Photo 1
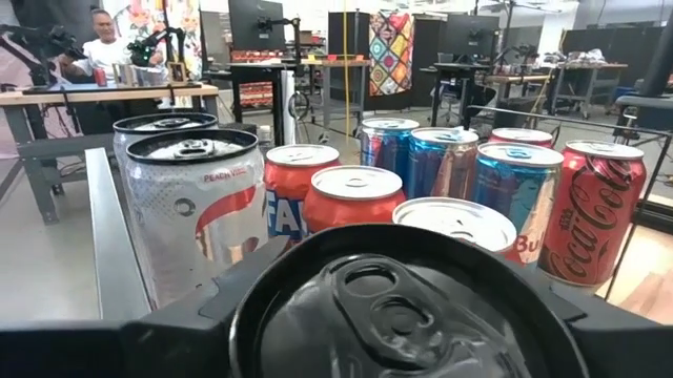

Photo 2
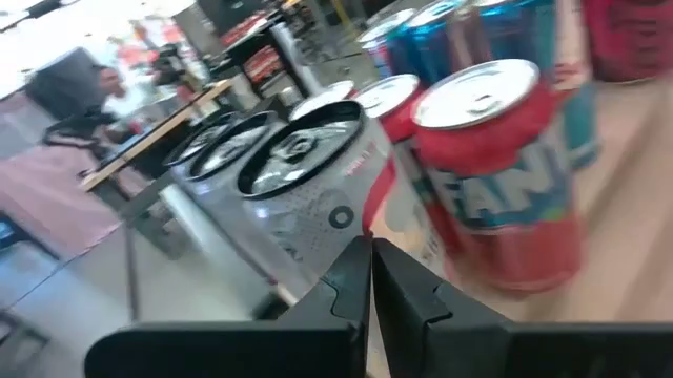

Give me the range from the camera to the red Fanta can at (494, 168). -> 0.5 ft
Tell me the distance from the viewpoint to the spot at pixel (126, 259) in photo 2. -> 10.6 ft
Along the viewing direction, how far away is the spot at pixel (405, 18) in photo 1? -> 18.0 ft
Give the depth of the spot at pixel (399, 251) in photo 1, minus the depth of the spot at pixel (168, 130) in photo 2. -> -7.8 ft
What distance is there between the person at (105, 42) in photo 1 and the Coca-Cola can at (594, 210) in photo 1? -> 12.2 ft
